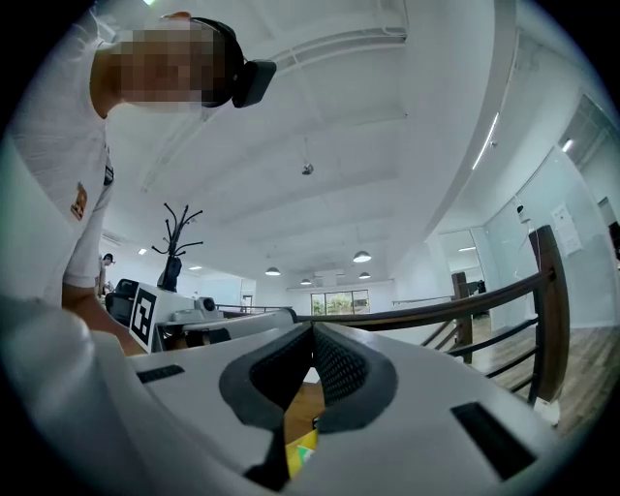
How far away does the spot at column 324, row 263 sit from the point where this was shot? Reply in plain English.
=> Somewhere near 775 cm.
How far away does the spot at column 183, row 273 sit from the point where this was shot? Reply in plain English.
=> Somewhere near 669 cm.
How far away does the spot at column 205, row 252 sit from the point where this was shot? Reply in plain English.
=> Somewhere near 617 cm.
How far away does the spot at column 414, row 208 sit from the point where this was shot? Reply in plain English.
=> Somewhere near 279 cm.
How far away does the spot at column 411, row 196 sit from the point where this was shot? Reply in plain English.
=> Somewhere near 278 cm.
